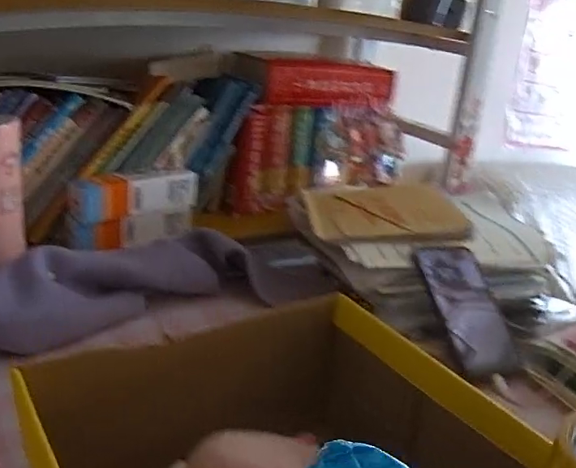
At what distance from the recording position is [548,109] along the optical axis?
4.589 ft

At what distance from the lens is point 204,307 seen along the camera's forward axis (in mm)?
651

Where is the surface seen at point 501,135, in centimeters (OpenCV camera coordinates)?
(48.4, -24.6, 134.6)

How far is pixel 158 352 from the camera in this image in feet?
1.20

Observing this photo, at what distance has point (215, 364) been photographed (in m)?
0.39

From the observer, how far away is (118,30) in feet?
2.57

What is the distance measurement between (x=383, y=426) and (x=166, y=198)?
0.41 meters

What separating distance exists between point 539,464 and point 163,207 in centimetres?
52.6

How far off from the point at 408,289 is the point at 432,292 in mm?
39

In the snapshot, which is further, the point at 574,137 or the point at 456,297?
the point at 574,137

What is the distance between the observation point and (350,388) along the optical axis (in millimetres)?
434

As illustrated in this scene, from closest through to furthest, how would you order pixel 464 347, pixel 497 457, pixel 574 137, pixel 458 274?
pixel 497 457, pixel 464 347, pixel 458 274, pixel 574 137

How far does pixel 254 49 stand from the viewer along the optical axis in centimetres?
92.7

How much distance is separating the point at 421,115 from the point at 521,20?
47.8 cm

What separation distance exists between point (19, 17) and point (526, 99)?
112.7 cm

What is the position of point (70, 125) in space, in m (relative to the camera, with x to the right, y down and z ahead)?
(-0.253, -0.135, 0.670)

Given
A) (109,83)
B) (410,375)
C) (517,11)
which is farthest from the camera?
(517,11)

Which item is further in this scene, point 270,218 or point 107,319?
point 270,218

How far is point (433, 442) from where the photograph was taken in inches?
14.24

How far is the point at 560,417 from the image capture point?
51.2 centimetres

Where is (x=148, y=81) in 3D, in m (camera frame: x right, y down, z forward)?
(-0.179, -0.198, 0.744)

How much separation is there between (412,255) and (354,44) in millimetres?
552

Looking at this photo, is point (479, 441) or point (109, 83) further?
point (109, 83)
